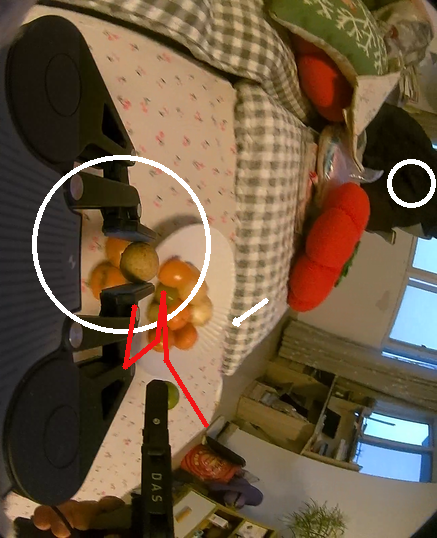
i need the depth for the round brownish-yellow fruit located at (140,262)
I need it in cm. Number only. 13.7
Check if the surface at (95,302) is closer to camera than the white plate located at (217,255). Yes.
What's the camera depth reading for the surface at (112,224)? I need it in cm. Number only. 10.2
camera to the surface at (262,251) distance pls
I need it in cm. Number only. 44.9
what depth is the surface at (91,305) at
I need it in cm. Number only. 24.6
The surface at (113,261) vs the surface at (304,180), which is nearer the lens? surface at (113,261)
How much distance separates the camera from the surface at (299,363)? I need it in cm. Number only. 221.2
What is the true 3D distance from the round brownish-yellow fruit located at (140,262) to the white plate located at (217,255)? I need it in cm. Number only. 23.0
